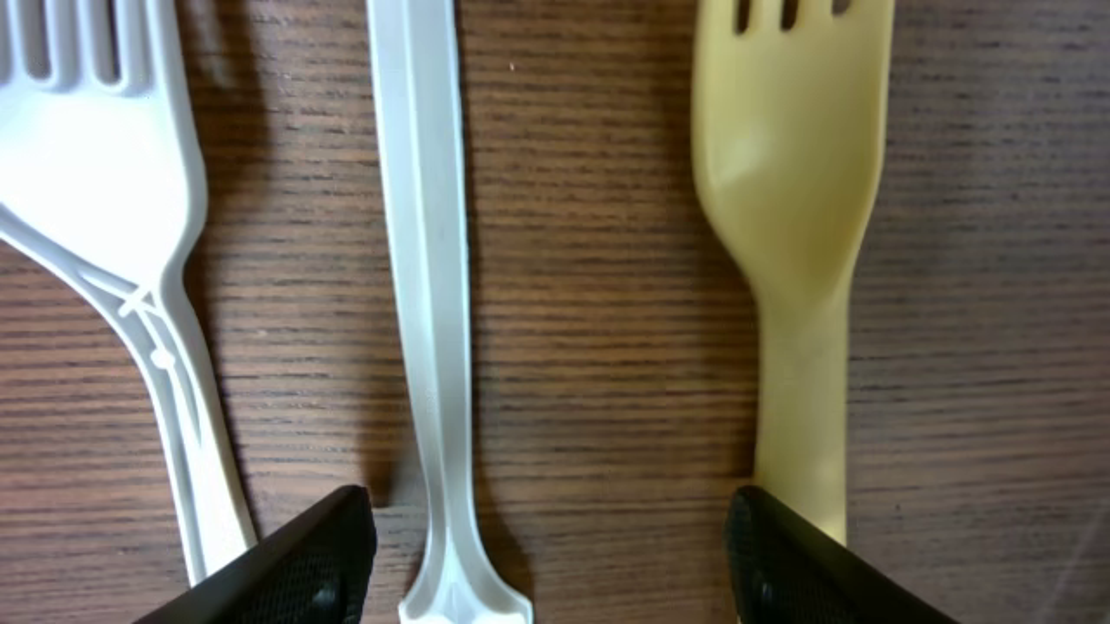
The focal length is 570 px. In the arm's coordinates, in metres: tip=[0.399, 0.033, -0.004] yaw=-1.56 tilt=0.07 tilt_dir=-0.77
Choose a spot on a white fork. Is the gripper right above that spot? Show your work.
White fork: pixel (101, 165)
Going straight down, the gripper lands at: (549, 480)
Offset right in the picture ≈ -0.053 m
Offset up in the picture ≈ 0.059 m
Picture right, in the arm's axes = (cos(yaw), sin(yaw)) = (cos(-1.56), sin(-1.56)) = (0.011, -1.000)
Picture up, in the arm's axes = (-sin(yaw), cos(yaw)) = (1.000, 0.011)
Move = offset right · picture right + offset up · picture up = -0.053 · (0.011, -1.000) + 0.059 · (1.000, 0.011) = (0.058, 0.054) m
Goal = tip + move = (0.399, 0.033) + (0.058, 0.054) = (0.457, 0.087) m
Length of the move = √(0.058² + 0.054²) = 0.079 m
Lined up (within 0.02 m)? 0.079 ≥ 0.02, so no
